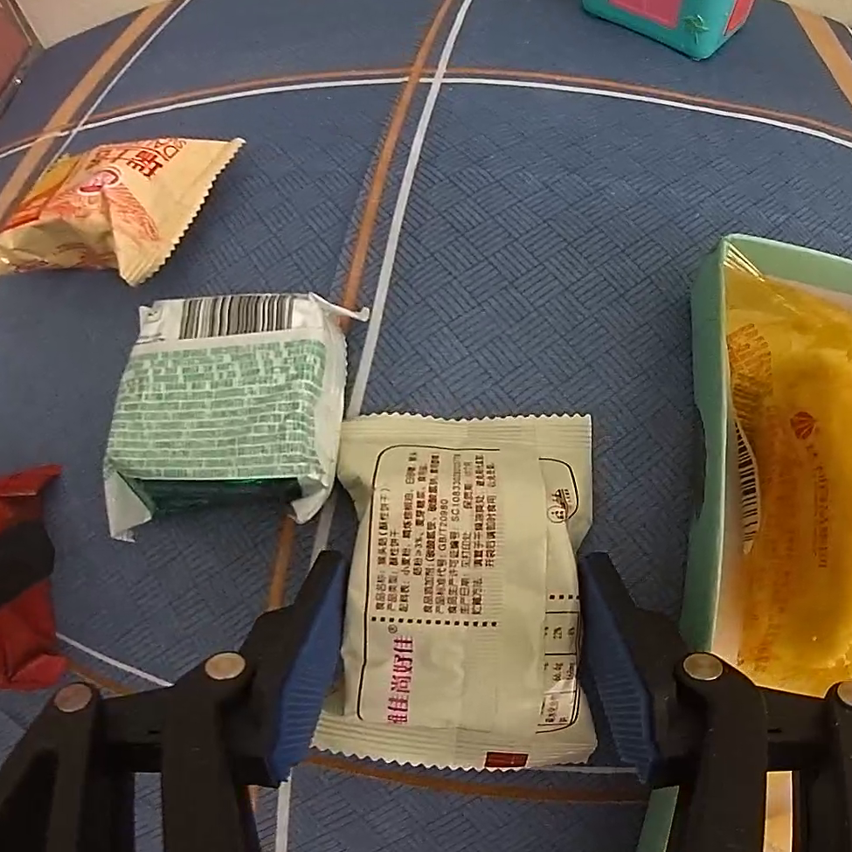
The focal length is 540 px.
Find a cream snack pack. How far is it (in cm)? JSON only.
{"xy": [459, 652], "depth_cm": 10.2}
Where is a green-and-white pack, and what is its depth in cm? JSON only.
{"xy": [231, 395], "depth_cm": 11.9}
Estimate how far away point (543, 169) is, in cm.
16.1
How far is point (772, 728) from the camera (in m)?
0.06
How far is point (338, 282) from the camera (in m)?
0.15
